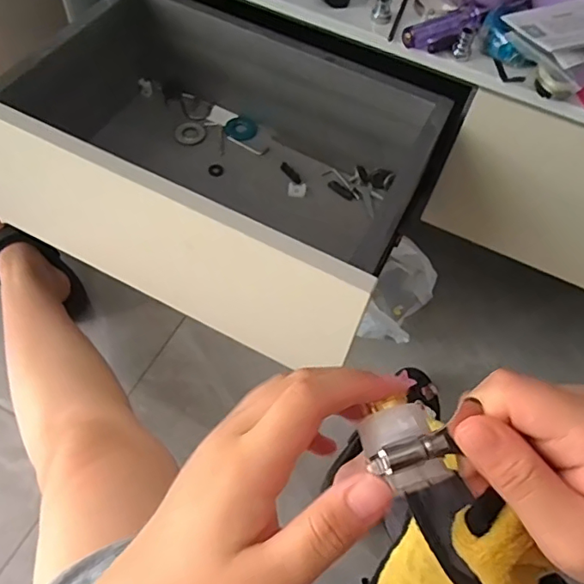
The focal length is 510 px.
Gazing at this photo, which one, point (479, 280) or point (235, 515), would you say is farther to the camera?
point (479, 280)

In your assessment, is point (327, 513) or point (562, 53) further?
point (562, 53)

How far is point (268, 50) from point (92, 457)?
20.23 inches

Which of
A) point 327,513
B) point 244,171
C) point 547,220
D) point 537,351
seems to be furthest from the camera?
point 537,351

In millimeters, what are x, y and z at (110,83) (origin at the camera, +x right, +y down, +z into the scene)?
(-264, -302, 747)

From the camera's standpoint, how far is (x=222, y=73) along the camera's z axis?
2.344 ft

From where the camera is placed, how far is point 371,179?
0.696m

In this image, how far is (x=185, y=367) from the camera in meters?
0.830

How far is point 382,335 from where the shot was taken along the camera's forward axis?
2.835 ft

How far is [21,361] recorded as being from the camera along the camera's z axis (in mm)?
641

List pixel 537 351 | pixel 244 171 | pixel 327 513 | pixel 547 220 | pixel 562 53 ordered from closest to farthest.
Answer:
pixel 327 513 → pixel 562 53 → pixel 547 220 → pixel 244 171 → pixel 537 351

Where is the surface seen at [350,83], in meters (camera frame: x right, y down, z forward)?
(0.071, -0.252, 0.622)

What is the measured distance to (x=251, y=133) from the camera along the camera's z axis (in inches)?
29.25

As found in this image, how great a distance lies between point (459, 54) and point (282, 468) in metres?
0.497

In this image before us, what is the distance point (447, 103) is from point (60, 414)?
0.565m

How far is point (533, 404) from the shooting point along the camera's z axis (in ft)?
0.608

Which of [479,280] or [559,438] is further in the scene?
[479,280]

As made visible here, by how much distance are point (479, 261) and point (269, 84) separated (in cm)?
49.4

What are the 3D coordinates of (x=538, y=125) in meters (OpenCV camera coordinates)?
(0.261, -0.177, 0.547)

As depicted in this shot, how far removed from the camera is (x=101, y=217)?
1.963ft

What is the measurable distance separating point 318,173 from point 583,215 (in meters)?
0.331

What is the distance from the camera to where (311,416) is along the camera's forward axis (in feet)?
0.636

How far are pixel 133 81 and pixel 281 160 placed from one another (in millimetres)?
255
